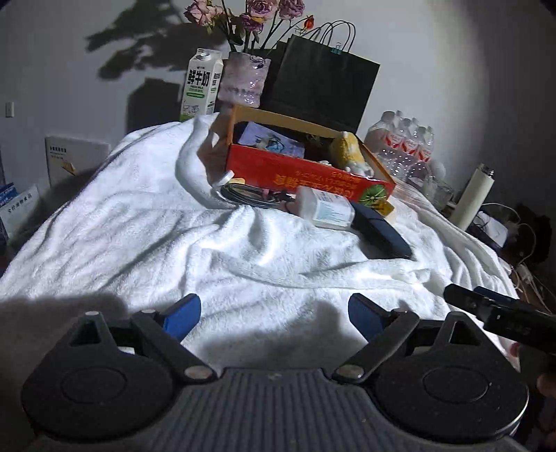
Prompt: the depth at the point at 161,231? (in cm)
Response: The estimated depth of the point at 161,231 from the camera is 29.0 centimetres.

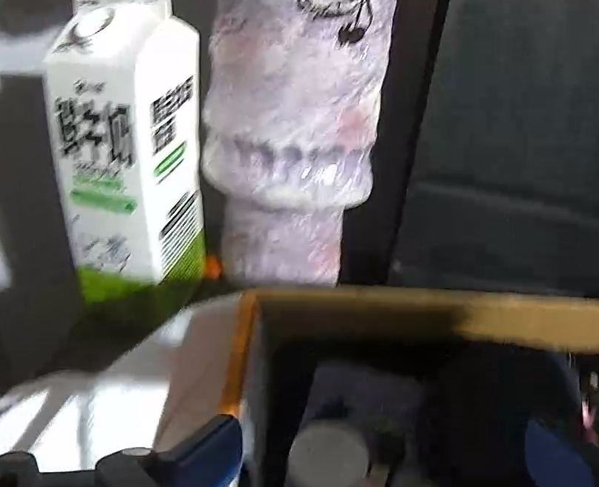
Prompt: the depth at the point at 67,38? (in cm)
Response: The estimated depth of the point at 67,38 from the camera is 29.7 centimetres.

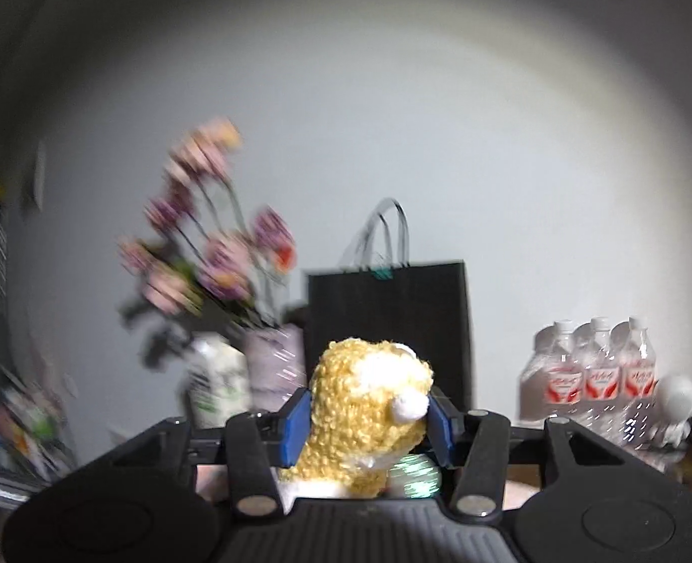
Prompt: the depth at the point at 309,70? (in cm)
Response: The estimated depth of the point at 309,70 from the camera is 68.7 centimetres.

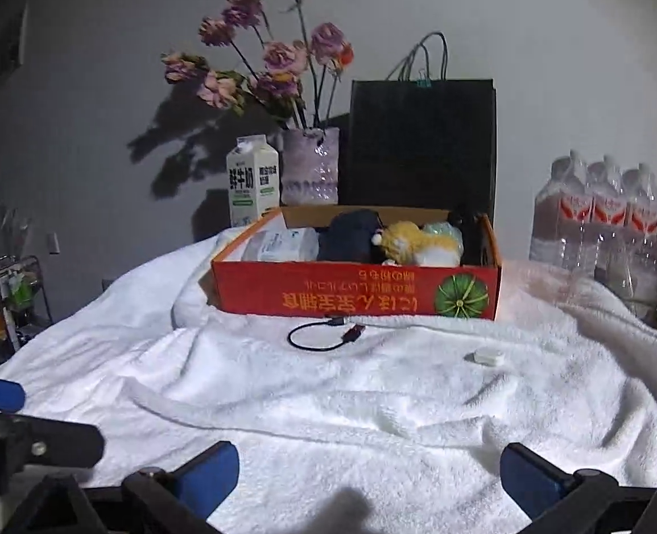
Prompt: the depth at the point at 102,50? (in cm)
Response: The estimated depth of the point at 102,50 from the camera is 113.3 centimetres.

